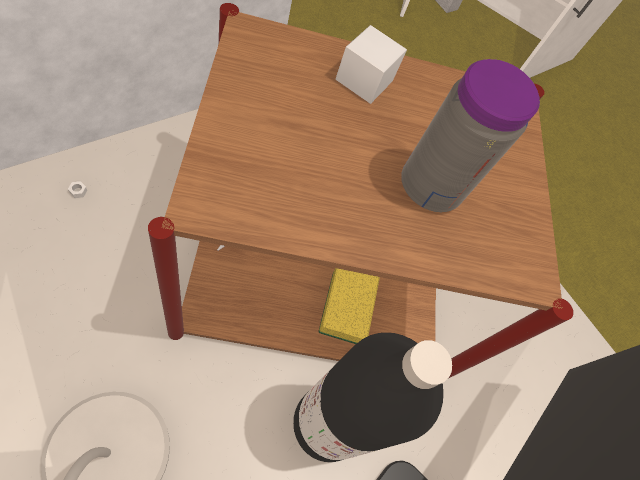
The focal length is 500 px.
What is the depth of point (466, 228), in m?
0.443
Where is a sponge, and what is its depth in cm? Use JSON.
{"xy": [349, 306], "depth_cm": 64.3}
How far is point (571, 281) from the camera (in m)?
1.613
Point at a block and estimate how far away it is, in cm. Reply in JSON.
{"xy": [370, 63], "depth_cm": 45.1}
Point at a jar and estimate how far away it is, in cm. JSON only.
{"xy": [469, 134], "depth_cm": 35.2}
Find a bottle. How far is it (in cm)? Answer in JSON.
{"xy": [373, 398], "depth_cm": 37.4}
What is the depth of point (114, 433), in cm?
54.1
